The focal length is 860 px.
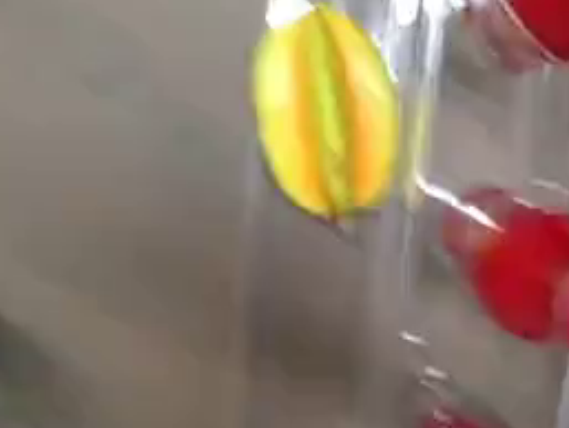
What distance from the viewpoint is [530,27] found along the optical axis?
11.45 inches

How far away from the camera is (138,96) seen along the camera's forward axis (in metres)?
0.486

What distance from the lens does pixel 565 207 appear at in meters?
0.489

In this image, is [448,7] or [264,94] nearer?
[264,94]

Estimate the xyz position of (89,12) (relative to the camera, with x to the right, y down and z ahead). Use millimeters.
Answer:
(-98, -102, 482)

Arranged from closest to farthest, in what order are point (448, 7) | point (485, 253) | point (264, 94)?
point (485, 253) → point (264, 94) → point (448, 7)

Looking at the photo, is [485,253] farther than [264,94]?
No

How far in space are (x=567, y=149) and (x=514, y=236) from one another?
8.23 inches

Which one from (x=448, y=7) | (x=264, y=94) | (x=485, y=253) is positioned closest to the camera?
(x=485, y=253)

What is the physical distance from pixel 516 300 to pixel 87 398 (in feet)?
0.982

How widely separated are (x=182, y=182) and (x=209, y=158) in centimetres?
2.0

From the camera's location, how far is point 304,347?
1.642 ft

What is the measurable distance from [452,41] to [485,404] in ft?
0.699

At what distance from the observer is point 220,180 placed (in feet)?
1.610

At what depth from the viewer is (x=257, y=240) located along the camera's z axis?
49.4 cm

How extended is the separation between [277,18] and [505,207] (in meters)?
0.200

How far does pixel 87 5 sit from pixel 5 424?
0.772ft

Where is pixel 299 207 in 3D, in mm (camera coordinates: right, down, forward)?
(10, -3, 491)

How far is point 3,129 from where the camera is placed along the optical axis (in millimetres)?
488

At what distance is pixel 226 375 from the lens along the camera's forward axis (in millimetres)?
503

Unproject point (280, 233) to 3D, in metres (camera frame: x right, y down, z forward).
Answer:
(-0.001, 0.012, 0.494)

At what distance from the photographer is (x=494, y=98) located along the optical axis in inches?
19.05
